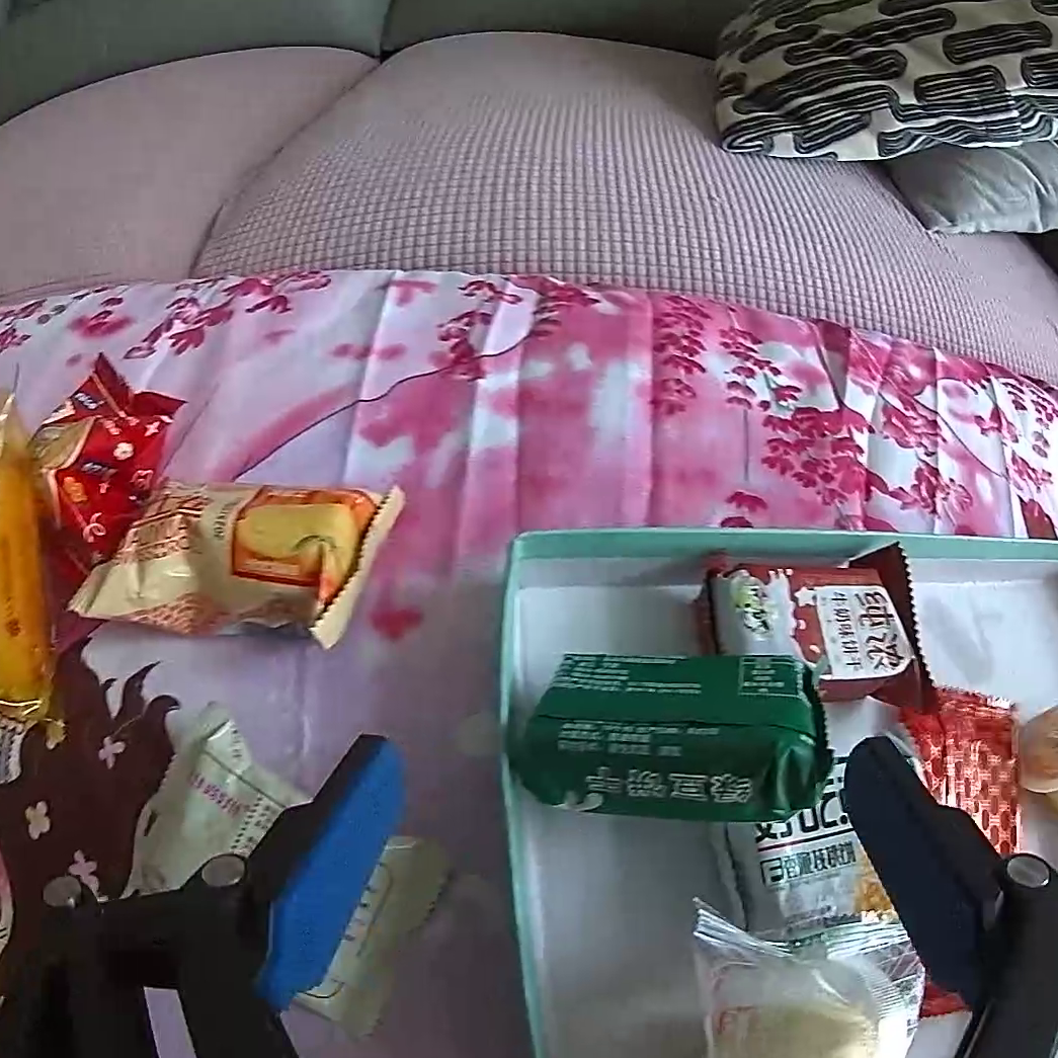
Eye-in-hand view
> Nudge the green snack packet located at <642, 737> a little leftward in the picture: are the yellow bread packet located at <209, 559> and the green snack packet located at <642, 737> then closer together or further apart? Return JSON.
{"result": "closer together"}
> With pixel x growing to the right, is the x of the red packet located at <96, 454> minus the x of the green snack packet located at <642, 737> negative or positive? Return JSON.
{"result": "negative"}
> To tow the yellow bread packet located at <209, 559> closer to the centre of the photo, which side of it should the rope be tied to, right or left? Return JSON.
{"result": "right"}
